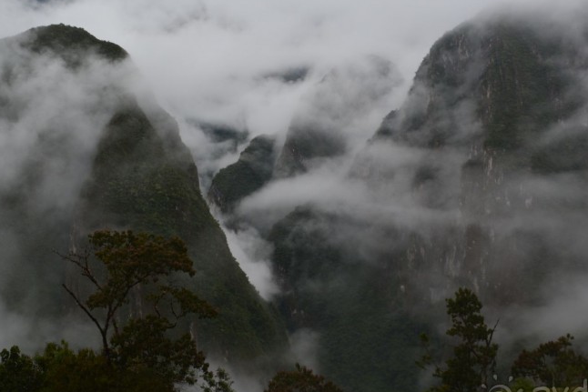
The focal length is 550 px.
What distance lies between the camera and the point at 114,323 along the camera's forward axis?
568 inches

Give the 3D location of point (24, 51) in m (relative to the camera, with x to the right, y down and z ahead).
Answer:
(-38.50, -20.63, 77.61)

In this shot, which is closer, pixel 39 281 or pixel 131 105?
pixel 39 281

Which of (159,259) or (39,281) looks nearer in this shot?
(159,259)

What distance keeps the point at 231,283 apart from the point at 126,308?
52.7 feet

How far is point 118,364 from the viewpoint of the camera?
1471cm

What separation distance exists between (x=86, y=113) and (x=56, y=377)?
69.9 meters

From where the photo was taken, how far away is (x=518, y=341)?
73627mm

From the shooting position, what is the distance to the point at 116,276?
47.7 ft

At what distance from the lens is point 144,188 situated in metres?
70.4

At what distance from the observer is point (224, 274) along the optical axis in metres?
74.4

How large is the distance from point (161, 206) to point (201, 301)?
56683 millimetres

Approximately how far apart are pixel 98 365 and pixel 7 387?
363 centimetres

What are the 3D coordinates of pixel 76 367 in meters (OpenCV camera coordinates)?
(-5.37, 4.23, 13.66)

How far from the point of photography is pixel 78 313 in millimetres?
62068

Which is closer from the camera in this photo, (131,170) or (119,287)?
(119,287)

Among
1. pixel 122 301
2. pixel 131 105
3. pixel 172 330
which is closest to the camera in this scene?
pixel 122 301

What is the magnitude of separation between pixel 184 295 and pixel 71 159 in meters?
65.6

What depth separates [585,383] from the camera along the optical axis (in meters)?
19.7

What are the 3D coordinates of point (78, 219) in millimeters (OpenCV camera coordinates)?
(-26254, 2876, 67042)

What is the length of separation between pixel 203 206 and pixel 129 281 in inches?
2496

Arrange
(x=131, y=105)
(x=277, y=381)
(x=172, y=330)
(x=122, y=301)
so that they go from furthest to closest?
(x=131, y=105)
(x=172, y=330)
(x=277, y=381)
(x=122, y=301)

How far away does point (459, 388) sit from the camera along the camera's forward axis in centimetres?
2377
